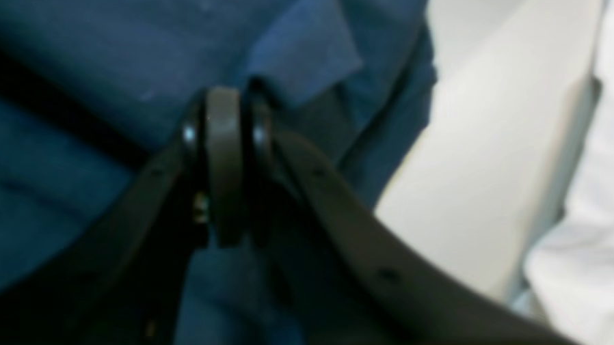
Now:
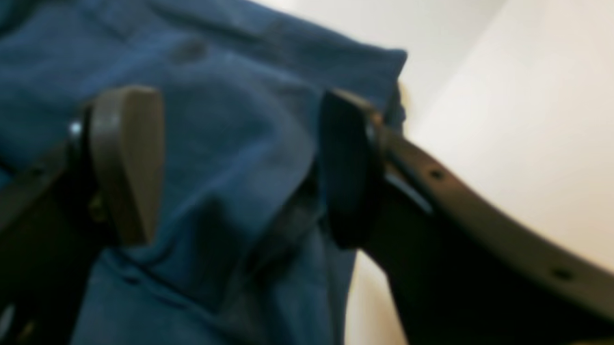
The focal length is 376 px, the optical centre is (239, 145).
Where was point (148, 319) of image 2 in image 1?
hidden
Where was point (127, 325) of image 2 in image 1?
hidden
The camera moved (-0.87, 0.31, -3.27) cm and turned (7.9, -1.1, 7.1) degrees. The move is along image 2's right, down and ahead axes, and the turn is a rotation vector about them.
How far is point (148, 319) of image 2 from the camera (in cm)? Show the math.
In image 1: hidden, so can't triangulate
Estimated depth ≈ 15.3 cm
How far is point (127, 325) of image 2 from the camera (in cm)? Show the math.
In image 1: hidden, so can't triangulate
Estimated depth ≈ 15.0 cm
